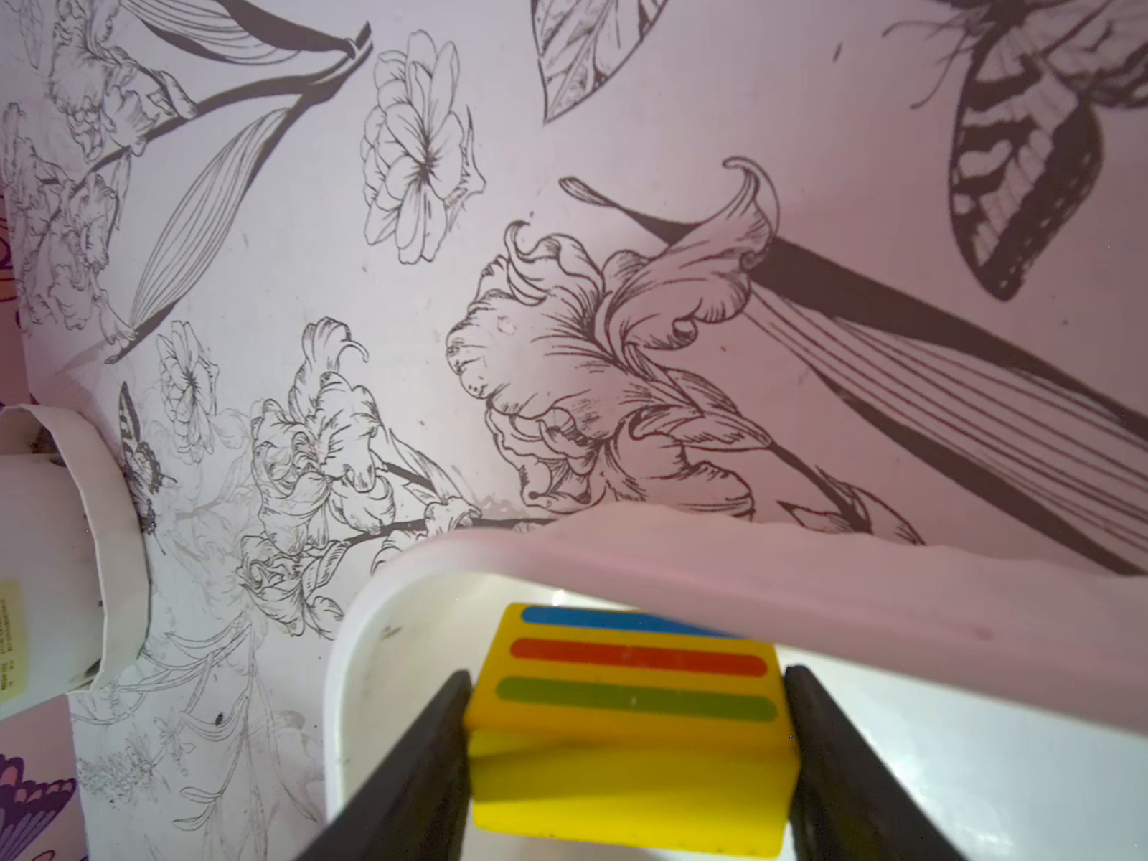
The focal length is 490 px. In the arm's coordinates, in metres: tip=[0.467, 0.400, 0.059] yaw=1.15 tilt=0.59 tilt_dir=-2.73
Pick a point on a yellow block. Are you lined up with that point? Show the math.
Yellow block: pixel (622, 790)
Going straight down, the gripper lands at: (629, 698)
Offset right in the picture ≈ 0.006 m
Offset up in the picture ≈ -0.005 m
Picture right, in the arm's axes = (cos(yaw), sin(yaw)) = (cos(1.15), sin(1.15)) = (0.408, 0.913)
Picture up, in the arm's axes = (-sin(yaw), cos(yaw)) = (-0.913, 0.408)
Move = offset right * picture right + offset up * picture up = 0.006 * (0.408, 0.913) + (-0.005) * (-0.913, 0.408) = (0.007, 0.003) m
Target = tip + move = (0.467, 0.400) + (0.007, 0.003) = (0.474, 0.403) m
Distance to move = sqrt(0.007^2 + 0.003^2) = 0.008 m
Lined up (within 0.02 m)? 0.008 < 0.02, so yes
